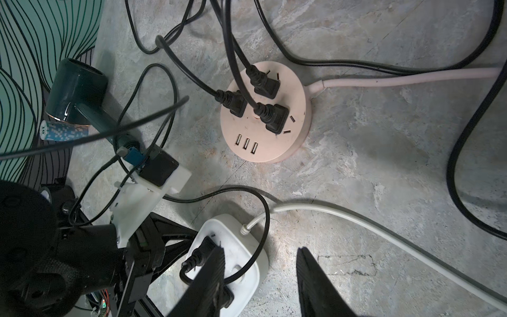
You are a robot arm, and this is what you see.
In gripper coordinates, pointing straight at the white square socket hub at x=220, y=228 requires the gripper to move down.
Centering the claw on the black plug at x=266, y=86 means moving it 0.8 cm to the right and 6.6 cm up.
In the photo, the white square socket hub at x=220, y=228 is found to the left of the gripper.
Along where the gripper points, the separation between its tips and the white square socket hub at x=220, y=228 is 9.8 cm.
